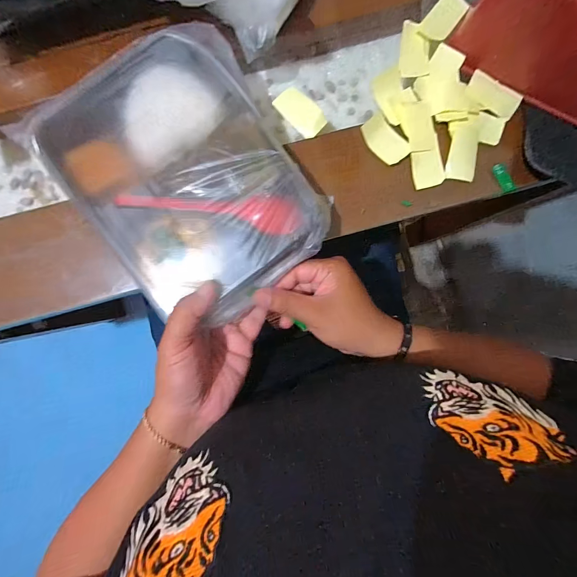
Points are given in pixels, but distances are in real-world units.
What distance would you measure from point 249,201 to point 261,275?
6.5 centimetres

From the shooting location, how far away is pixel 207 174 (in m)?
0.263

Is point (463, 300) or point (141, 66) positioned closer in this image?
point (141, 66)

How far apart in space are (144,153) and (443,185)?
0.289 m

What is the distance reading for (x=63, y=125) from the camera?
0.872 ft

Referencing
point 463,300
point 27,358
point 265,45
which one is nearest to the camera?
point 265,45

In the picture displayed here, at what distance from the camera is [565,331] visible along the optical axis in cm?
69.7

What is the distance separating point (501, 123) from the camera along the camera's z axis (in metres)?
0.309

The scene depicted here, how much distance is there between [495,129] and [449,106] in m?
0.054

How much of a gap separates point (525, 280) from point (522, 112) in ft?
1.975

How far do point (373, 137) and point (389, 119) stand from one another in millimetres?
25

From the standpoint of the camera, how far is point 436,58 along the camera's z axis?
30.9 centimetres

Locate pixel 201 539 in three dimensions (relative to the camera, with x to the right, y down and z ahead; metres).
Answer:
(-0.045, 0.129, 0.156)

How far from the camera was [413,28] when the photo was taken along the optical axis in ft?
1.004

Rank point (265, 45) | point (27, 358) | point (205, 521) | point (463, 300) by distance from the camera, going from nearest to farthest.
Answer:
point (205, 521)
point (265, 45)
point (463, 300)
point (27, 358)

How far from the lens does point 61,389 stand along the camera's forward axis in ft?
4.921

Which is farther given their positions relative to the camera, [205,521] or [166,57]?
[166,57]

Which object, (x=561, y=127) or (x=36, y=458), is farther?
(x=36, y=458)

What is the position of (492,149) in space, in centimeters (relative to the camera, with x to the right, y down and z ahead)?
(21.0, -14.2, 31.2)

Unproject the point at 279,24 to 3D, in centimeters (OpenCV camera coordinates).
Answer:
(-0.9, -25.4, 29.2)

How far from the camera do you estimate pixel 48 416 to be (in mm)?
1454

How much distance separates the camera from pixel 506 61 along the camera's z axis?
11.28 inches

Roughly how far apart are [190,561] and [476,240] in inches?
38.00
